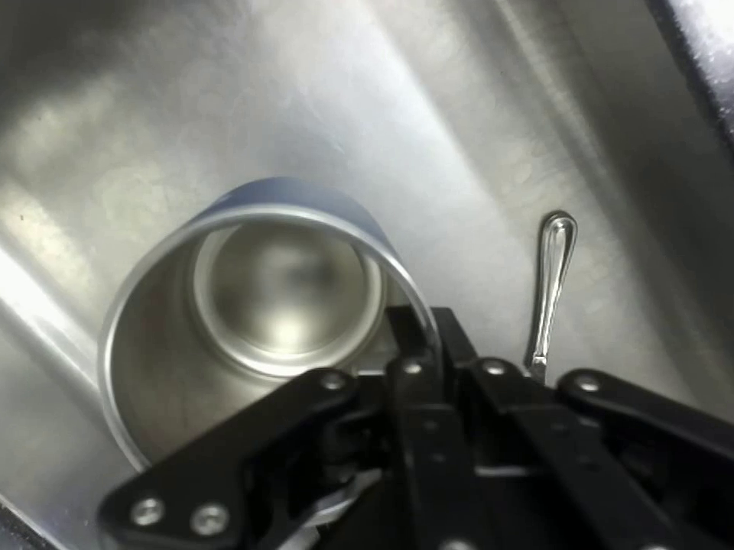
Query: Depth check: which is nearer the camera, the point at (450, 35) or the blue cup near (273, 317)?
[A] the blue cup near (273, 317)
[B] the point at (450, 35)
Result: [A]
